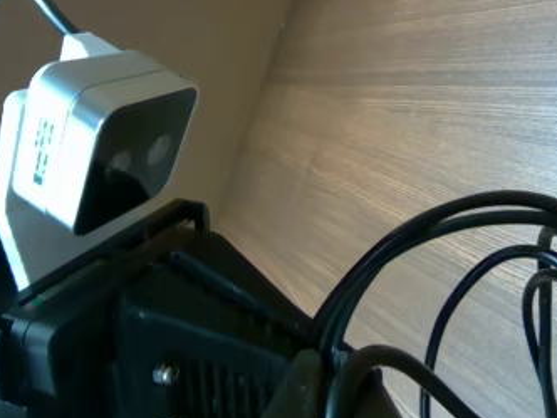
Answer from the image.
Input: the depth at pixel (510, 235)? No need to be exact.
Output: 363 millimetres.
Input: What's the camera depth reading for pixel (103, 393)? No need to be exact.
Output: 170 millimetres.
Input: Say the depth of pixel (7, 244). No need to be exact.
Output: 163 millimetres.
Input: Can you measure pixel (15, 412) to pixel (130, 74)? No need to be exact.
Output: 95 millimetres.
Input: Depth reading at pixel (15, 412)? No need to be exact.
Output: 154 millimetres.
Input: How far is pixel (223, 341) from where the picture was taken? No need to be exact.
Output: 158 millimetres.
